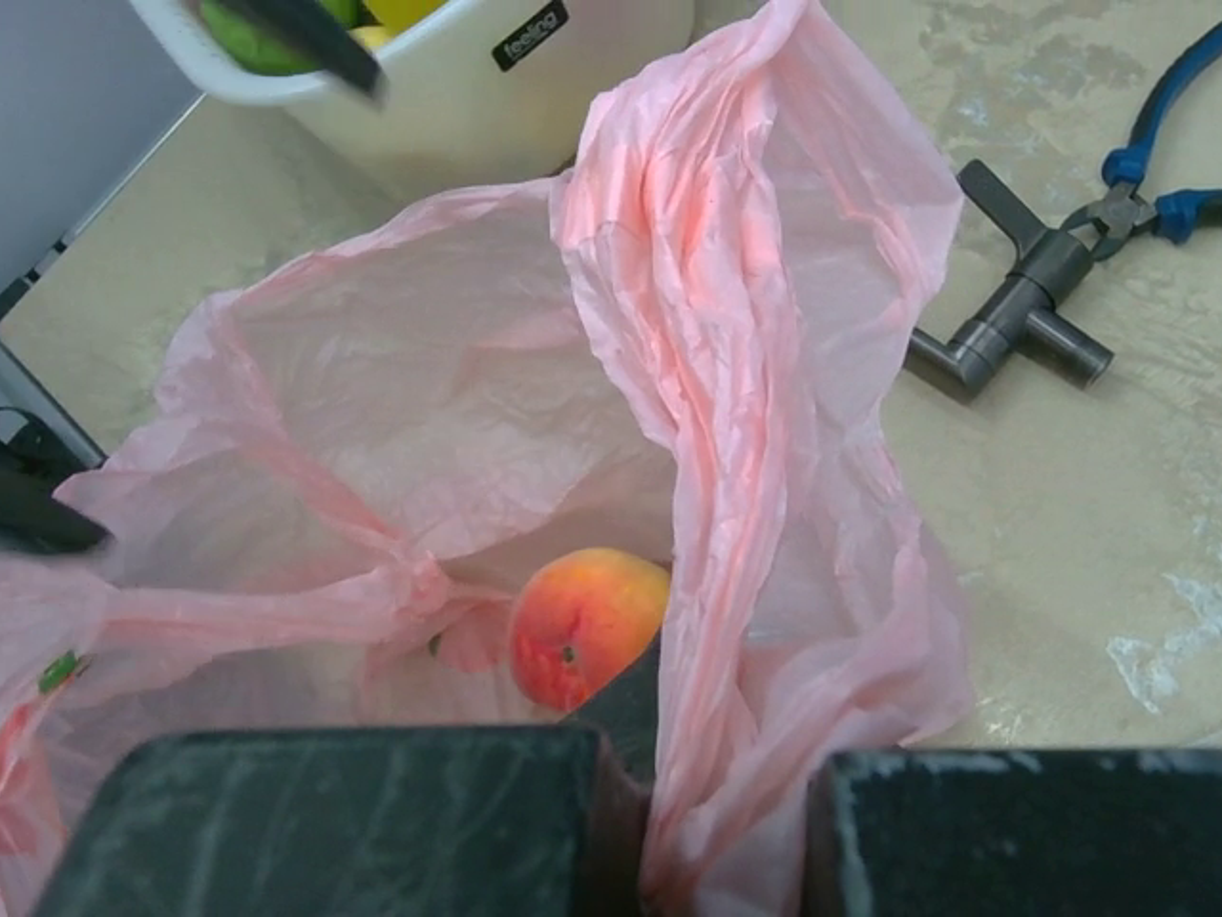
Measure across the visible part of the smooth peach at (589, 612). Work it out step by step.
Real size: about 7.4 cm
Opposite edges: (518, 684), (643, 560)
Apparent size = sqrt((643 - 518)^2 + (684 - 560)^2) = 176 px
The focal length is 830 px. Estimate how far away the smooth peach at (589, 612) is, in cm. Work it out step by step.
Distance = focal length * real size / apparent size = 830 * 7.4 / 176 = 34.9 cm
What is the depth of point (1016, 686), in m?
0.350
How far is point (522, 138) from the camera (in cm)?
46.5
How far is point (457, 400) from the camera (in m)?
0.329
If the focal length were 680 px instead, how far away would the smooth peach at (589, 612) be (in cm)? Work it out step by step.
Distance = focal length * real size / apparent size = 680 * 7.4 / 176 = 28.6 cm
